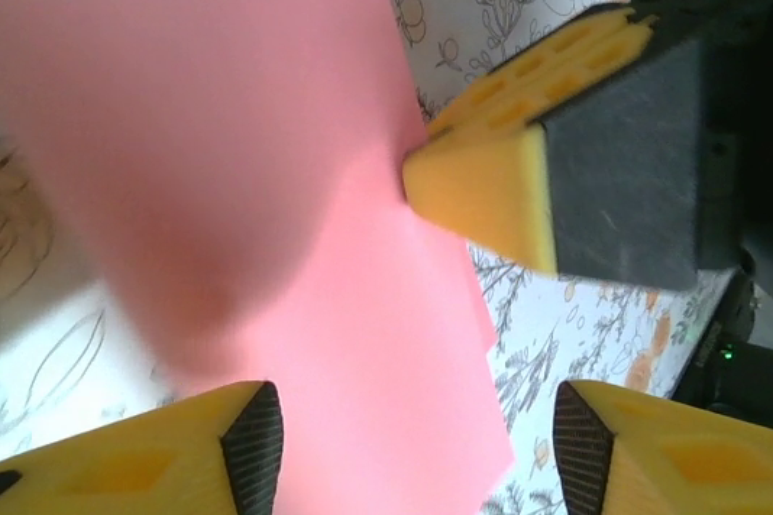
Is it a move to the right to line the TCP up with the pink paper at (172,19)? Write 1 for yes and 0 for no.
0
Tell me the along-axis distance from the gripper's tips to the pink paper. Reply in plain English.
Counting only the direction the gripper points, the pink paper is ahead of the jaw tips by 49 mm.
